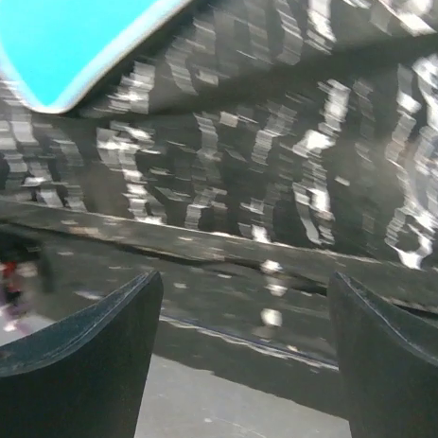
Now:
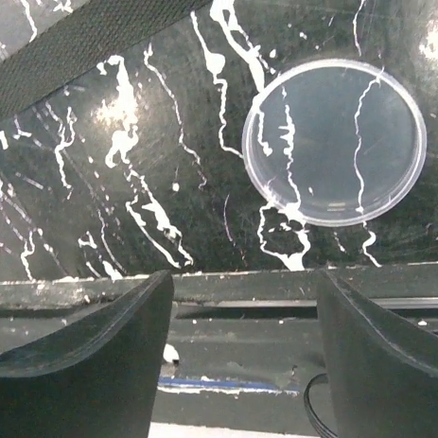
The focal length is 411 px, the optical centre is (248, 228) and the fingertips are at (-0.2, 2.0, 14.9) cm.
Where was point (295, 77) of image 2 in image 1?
out of view
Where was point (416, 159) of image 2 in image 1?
out of view
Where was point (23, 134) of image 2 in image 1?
[251, 121]
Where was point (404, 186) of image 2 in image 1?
out of view
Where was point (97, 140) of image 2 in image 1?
[302, 136]
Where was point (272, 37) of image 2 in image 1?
out of view
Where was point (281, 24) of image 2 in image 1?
out of view
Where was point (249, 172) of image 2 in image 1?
[404, 183]
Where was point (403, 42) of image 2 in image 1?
out of view
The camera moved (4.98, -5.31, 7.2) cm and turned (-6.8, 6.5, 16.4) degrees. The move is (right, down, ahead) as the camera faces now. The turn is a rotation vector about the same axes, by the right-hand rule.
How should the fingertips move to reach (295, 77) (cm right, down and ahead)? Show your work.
In image 1: out of view, so can't triangulate
Estimated depth: about 14.5 cm
Right of the camera = (x - centre x) * depth / focal length = (295 - 248) * 14.5 / 411 = 1.7 cm
Down from the camera = (y - centre y) * depth / focal length = (77 - 228) * 14.5 / 411 = -5.3 cm
From the fingertips = (right, down, depth) - fingertips = (1.7, -5.3, 14.5) - (-0.2, 2.0, 14.9) = (1.9, -7.3, -0.4) cm
Between the fingers? no
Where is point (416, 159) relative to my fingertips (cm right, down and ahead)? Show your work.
In image 1: out of view, so can't triangulate
Estimated depth: about 15.4 cm
Right of the camera = (x - centre x) * depth / focal length = (416 - 248) * 15.4 / 411 = 6.3 cm
Down from the camera = (y - centre y) * depth / focal length = (159 - 228) * 15.4 / 411 = -2.6 cm
From the fingertips = (right, down, depth) - fingertips = (6.3, -2.6, 15.4) - (-0.2, 2.0, 14.9) = (6.5, -4.6, 0.5) cm
Between the fingers? no
